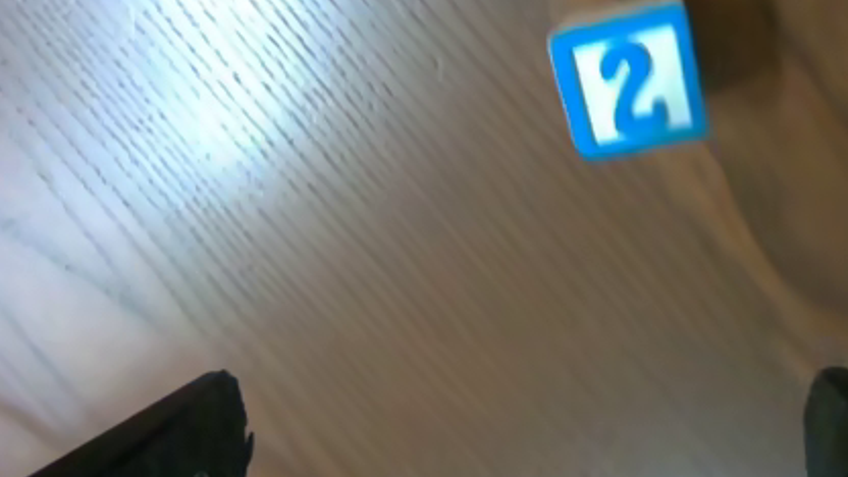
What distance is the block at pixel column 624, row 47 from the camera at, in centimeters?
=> It's roughly 14.2 centimeters from the lens.
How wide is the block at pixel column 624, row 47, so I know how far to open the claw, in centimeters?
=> Just about 2.9 centimeters.
